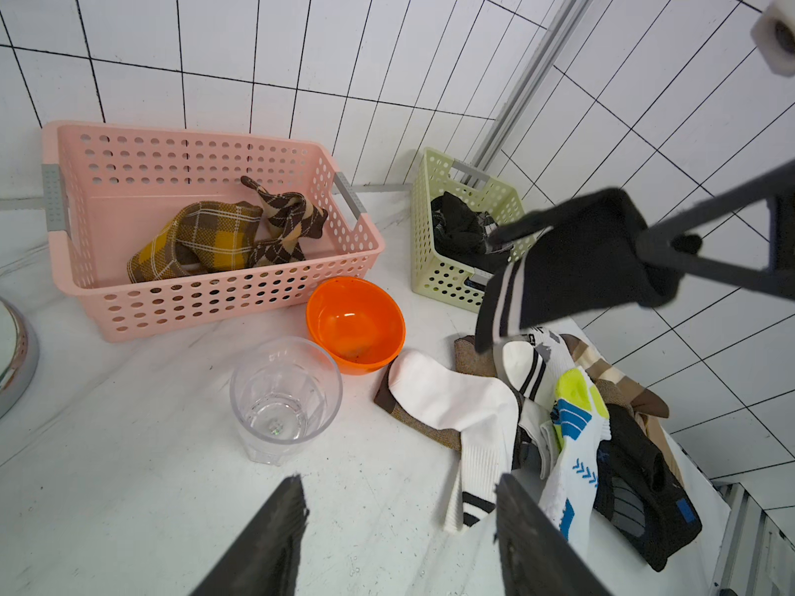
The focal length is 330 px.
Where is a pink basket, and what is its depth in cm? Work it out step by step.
Position in the image: (121, 175)
Endpoints: (204, 132), (224, 318)
Span in the image = sqrt((224 - 204)^2 + (318 - 132)^2) = 187 px
Physical span ≈ 22.3 cm
Distance = focal length * physical span / span in the image = 330 * 22.3 / 187 = 39.4 cm
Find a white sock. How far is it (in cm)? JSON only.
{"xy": [469, 404], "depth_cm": 37.4}
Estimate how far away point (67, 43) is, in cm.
31.0
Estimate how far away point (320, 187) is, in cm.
49.0
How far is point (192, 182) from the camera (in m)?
0.430
